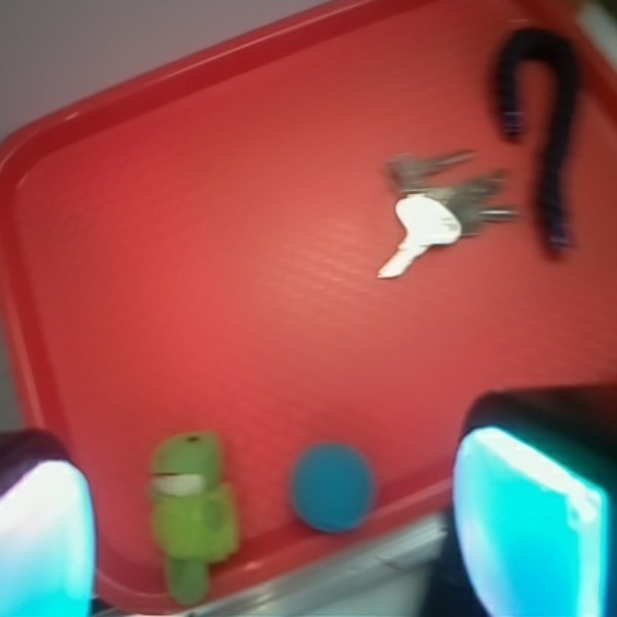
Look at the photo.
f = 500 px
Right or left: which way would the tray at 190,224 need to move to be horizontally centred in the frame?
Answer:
right
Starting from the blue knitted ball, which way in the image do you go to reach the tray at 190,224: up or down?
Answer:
up
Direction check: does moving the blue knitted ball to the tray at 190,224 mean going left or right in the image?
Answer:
left
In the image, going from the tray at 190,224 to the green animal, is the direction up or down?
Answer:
down
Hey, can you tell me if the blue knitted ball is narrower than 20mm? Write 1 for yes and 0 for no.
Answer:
0
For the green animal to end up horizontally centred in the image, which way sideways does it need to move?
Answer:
right
